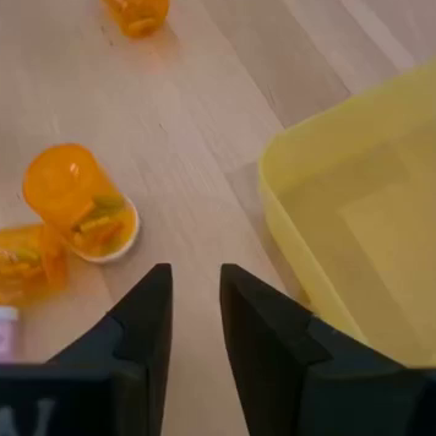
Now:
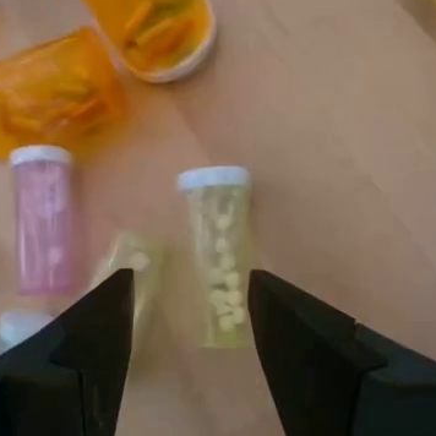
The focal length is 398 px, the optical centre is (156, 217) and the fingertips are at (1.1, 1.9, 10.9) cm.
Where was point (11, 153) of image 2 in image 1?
out of view
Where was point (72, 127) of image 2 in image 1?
[22, 289]
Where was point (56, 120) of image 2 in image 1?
[10, 285]
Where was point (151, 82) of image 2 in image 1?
[88, 261]
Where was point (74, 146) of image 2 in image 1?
[21, 303]
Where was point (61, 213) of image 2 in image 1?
[4, 356]
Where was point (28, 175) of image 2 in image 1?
out of view
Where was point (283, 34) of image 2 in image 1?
[185, 243]
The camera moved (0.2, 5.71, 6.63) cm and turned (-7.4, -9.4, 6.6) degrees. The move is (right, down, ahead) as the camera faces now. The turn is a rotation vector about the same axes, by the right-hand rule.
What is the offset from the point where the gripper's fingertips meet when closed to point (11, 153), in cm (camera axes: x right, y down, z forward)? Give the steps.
Same point in image 1: out of view, so can't triangulate
Depth by eye ≈ 17.3 cm
Right of the camera = (x - centre x) × depth / focal length = (11 - 156) × 17.3 / 398 = -6.3 cm
Down from the camera = (y - centre y) × depth / focal length = (153 - 217) × 17.3 / 398 = -2.8 cm
From the fingertips = (right, down, depth) - fingertips = (-6.3, -2.8, 17.3) - (1.1, 1.9, 10.9) = (-7.4, -4.7, 6.4) cm
Between the fingers? no
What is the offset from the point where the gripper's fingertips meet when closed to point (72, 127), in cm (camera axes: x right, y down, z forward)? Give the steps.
Same point in image 1: (22, 289)
Lens distortion: small
Without the rotation = (22, 289) rotated by (7.4, 9.4, -6.6) degrees = (99, 246)
Disparity in y = 246 - 127 = 119 px
Pixels from centre = 246 - 217 = 29 px
Depth = (focal length × move down - pixels from centre × move ahead) / disparity = (398 × 5.71 - 29 × 6.63) / 119 = (2272.58 - 192.27) / 119 = 2080.31 / 119 = 17.5 cm
Right of the camera = (x - centre x) × depth / focal length = (72 - 156) × 17.5 / 398 = -3.7 cm
Down from the camera = (y - centre y) × depth / focal length = (127 - 217) × 17.5 / 398 = -4.0 cm
From the fingertips = (right, down, depth) - fingertips = (-3.7, -4.0, 17.5) - (1.1, 1.9, 10.9) = (-4.8, -5.9, 6.6) cm
Between the fingers? no
